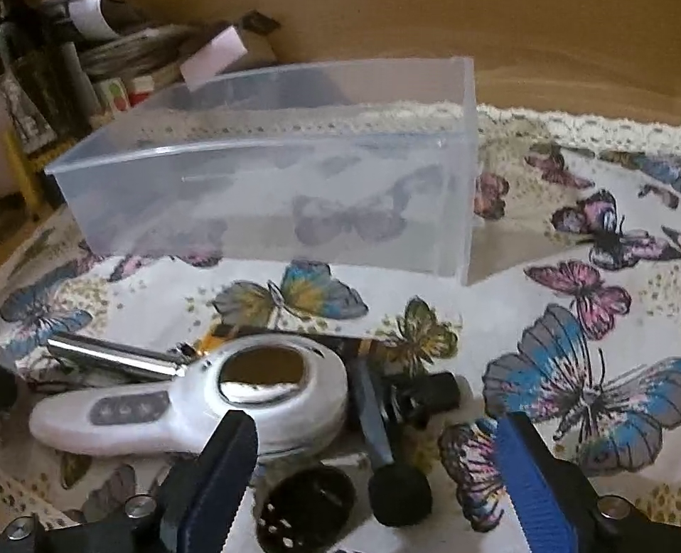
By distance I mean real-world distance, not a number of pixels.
The straight-line distance between the spot at (274, 218) and the spot at (515, 152) is 0.200 metres.
The z-distance from the camera to the spot at (196, 527) is 0.067 metres.
The depth of the spot at (274, 218) is 0.218 metres.
Measured from the camera, the spot at (676, 442) is 0.112 metres away.
When the spot at (633, 150) and the spot at (483, 77) are compared by camera distance, the farther is the spot at (483, 77).
The 3D distance between the spot at (483, 77) and the spot at (196, 527) comes to 0.435 metres.
